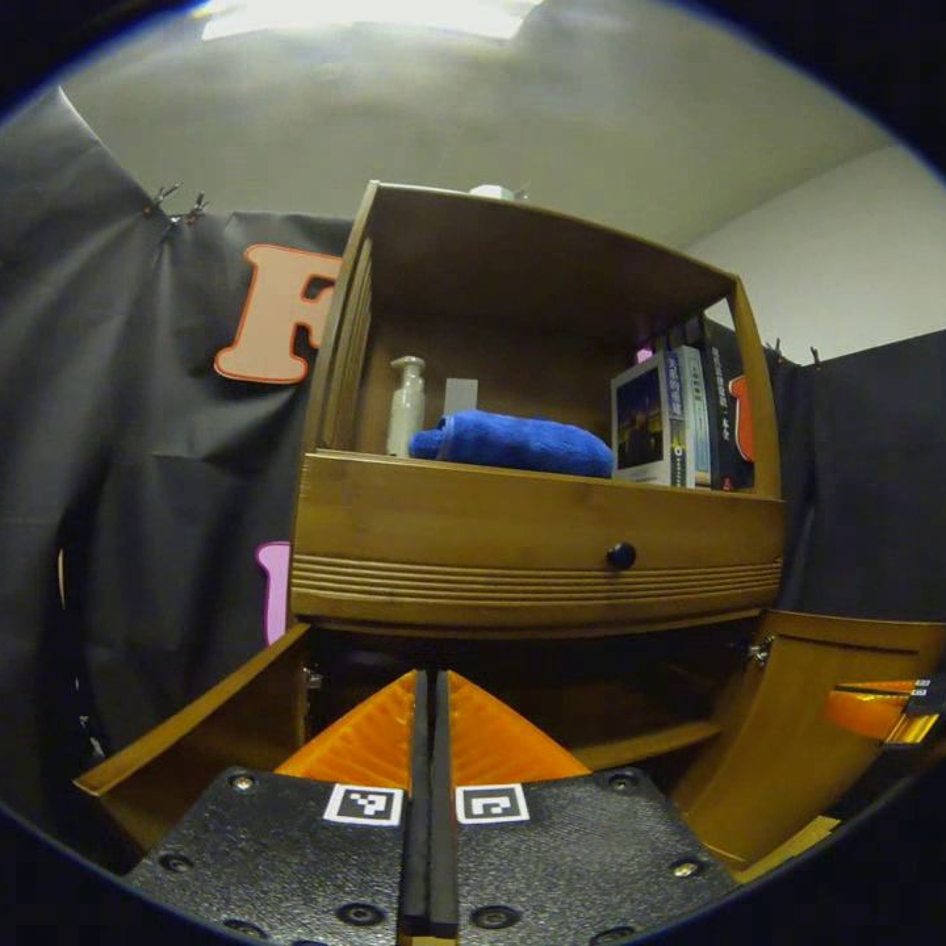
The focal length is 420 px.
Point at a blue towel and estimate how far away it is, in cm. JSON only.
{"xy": [480, 438], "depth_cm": 35.0}
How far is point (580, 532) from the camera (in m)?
0.334
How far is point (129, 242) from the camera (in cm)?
47.5
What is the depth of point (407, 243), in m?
0.500
